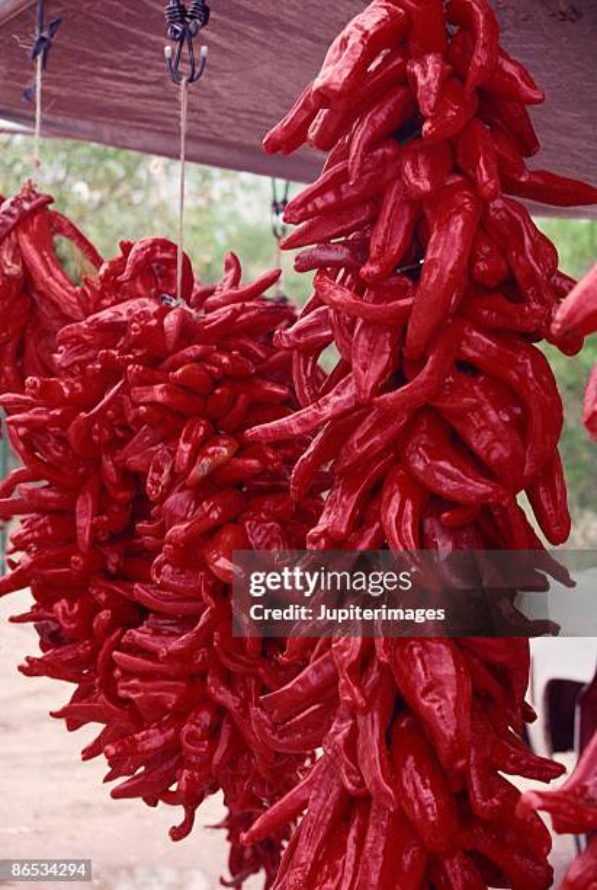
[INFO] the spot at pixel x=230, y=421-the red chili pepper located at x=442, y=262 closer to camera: the red chili pepper located at x=442, y=262
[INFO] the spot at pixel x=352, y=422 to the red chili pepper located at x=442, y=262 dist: 0.16 metres
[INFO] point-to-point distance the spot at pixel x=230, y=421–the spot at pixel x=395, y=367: 0.49 metres
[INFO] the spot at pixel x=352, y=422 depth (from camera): 1.45 metres
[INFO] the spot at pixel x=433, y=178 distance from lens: 1.39 metres
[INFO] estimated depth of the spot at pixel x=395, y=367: 1.42 metres
